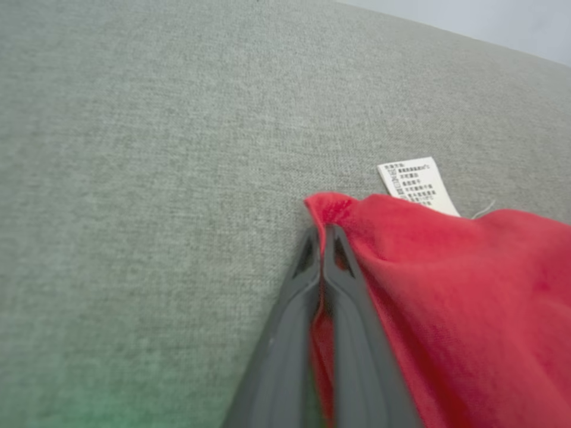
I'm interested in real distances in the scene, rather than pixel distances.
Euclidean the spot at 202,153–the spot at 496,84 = 18.9 cm
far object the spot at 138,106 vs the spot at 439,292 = the spot at 138,106
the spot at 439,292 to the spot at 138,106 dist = 11.9 cm
